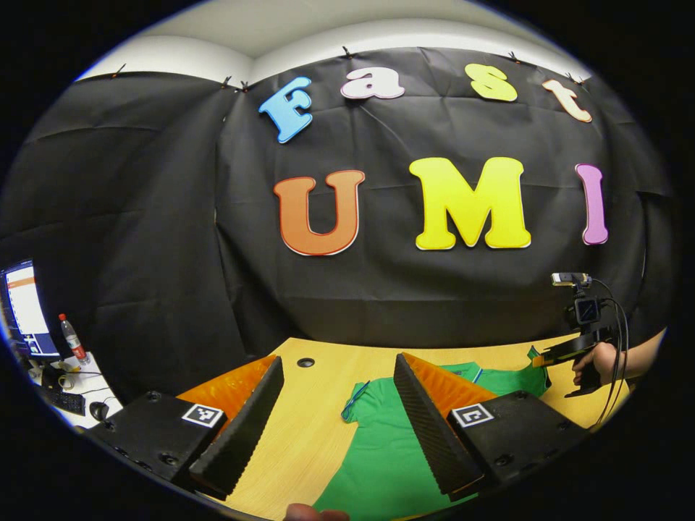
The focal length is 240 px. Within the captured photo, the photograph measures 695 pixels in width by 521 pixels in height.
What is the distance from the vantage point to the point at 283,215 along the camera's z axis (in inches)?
29.45

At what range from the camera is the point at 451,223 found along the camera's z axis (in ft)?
1.964

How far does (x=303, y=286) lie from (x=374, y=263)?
24.7cm

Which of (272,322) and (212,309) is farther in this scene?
(272,322)

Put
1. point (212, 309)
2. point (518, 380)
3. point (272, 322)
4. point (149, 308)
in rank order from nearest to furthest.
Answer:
point (518, 380) → point (149, 308) → point (212, 309) → point (272, 322)

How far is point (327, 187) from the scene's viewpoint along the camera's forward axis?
0.708m

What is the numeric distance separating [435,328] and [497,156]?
63.7cm

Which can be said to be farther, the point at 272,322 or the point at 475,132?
the point at 272,322

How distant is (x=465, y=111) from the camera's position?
21.70 inches

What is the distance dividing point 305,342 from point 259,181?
674 mm

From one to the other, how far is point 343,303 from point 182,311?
21.41 inches

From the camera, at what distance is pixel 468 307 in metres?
0.595

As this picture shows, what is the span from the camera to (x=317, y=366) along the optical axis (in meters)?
0.578

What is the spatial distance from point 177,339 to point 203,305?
173mm

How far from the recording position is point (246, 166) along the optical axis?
75.7 cm

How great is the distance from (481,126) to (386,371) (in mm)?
896

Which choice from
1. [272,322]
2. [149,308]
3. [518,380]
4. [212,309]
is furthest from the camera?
[272,322]

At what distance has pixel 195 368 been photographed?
0.604 metres

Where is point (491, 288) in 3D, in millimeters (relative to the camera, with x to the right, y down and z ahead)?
(415, 89, 569)

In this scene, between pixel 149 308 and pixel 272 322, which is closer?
pixel 149 308

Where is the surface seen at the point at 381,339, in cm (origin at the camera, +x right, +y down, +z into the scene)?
(10.7, 28.1, 68.6)

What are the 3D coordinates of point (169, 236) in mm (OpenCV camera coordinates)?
(-581, -93, 587)

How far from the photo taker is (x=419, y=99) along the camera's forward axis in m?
0.597
